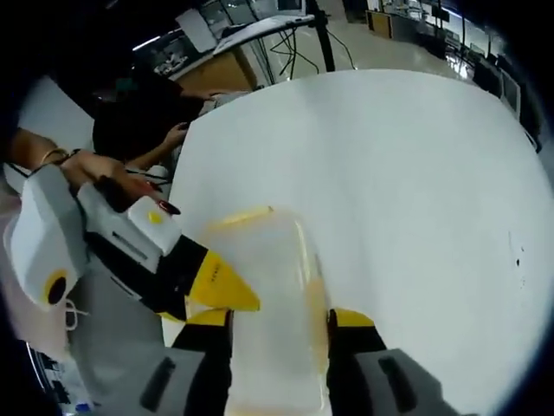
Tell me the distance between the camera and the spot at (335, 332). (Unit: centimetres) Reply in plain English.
8 centimetres from the camera.
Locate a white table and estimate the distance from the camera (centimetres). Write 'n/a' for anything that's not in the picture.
(415, 182), 18 centimetres
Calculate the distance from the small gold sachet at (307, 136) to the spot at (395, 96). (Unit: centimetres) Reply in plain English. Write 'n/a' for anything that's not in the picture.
n/a
